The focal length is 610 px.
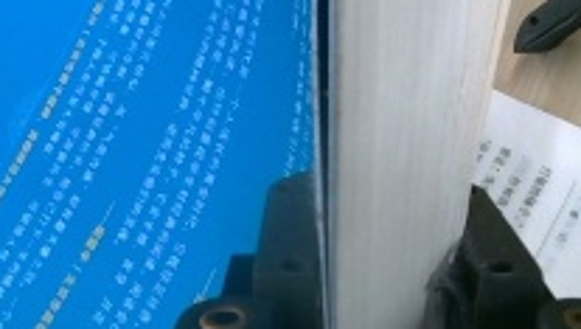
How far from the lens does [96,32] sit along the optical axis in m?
0.230

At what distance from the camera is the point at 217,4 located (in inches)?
8.86

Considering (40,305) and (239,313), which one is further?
(40,305)

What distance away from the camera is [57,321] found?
0.681 ft

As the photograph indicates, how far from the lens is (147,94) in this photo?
22.2 centimetres

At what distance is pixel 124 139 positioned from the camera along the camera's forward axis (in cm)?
21.9

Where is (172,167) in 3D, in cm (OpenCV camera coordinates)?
(-4.1, 0.1, 21.4)

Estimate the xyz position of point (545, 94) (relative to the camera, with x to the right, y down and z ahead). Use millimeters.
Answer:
(93, -25, 218)

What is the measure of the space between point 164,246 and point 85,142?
0.048 metres

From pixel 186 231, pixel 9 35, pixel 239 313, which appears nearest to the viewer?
pixel 239 313

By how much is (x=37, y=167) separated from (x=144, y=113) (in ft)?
0.140

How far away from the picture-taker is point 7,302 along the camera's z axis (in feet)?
0.694

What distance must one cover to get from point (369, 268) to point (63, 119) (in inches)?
6.90

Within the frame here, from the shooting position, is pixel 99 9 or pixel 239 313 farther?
pixel 99 9

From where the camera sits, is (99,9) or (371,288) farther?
(99,9)

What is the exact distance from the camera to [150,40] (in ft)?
0.741

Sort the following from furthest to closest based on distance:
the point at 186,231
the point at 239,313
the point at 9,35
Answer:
the point at 9,35 > the point at 186,231 > the point at 239,313

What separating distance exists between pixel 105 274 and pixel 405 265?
150 millimetres

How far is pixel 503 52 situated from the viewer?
223mm

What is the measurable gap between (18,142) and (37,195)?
22 mm

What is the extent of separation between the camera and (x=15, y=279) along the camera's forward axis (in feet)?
0.699

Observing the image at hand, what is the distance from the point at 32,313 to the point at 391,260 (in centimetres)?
16.9

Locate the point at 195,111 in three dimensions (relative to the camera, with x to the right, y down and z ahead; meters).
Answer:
(-0.033, -0.019, 0.218)
